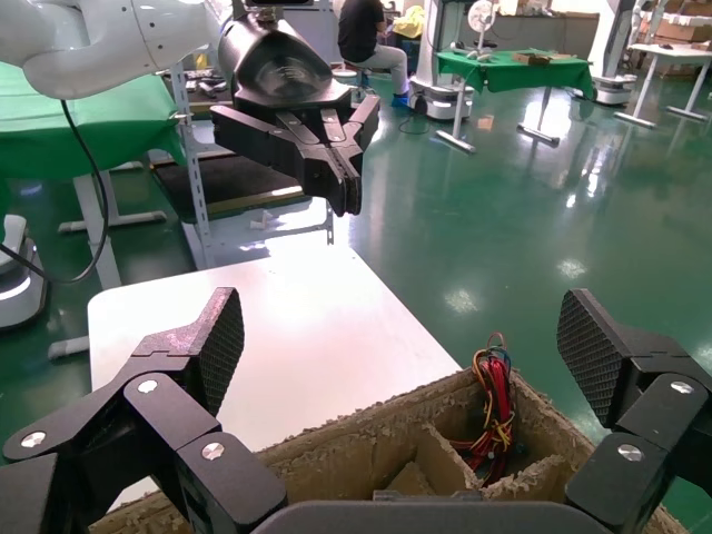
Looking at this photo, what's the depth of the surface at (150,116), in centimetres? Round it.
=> 139 centimetres
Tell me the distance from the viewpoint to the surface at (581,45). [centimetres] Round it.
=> 747 centimetres
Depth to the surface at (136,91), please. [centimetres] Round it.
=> 159 centimetres
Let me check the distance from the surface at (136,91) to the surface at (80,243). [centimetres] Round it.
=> 118 centimetres
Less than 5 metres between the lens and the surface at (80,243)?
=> yes
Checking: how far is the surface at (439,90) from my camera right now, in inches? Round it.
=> 176 inches
